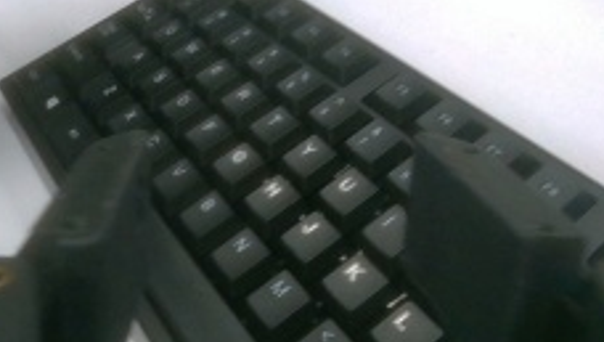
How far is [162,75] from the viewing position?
224 millimetres

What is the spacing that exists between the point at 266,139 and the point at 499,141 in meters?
0.073

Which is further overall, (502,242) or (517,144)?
(517,144)

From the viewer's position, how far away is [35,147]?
0.217 m

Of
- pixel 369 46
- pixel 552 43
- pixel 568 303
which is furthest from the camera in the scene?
pixel 552 43

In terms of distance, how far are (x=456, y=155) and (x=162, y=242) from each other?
0.112 m

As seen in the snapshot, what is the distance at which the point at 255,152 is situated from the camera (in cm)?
19.4

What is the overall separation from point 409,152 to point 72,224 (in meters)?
0.137

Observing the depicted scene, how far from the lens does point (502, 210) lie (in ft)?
0.260

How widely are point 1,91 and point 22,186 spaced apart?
6.6 centimetres

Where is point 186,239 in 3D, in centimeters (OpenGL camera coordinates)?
(-3.7, -2.2, -18.1)

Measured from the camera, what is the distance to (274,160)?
0.195 metres

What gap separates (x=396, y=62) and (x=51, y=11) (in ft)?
0.640

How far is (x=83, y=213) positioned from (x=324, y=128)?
13.1 centimetres

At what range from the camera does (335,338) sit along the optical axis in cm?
15.3

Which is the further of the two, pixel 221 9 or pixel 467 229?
pixel 221 9

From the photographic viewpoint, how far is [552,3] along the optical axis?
258mm

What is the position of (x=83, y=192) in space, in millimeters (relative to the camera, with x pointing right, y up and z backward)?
(-30, -3, -77)

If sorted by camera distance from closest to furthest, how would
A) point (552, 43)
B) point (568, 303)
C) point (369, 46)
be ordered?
point (568, 303) < point (369, 46) < point (552, 43)

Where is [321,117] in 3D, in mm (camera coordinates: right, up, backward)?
(6, 18, -199)

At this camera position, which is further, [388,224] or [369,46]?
[369,46]

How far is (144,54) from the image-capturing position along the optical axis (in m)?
0.234

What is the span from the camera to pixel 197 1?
0.830 feet
